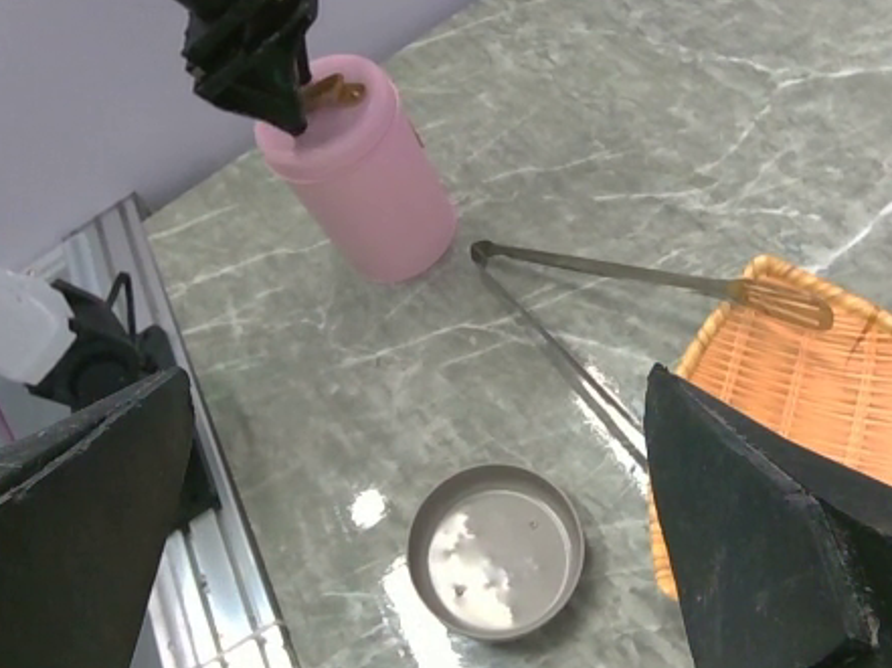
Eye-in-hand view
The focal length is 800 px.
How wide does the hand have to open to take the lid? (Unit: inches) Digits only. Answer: 4.3
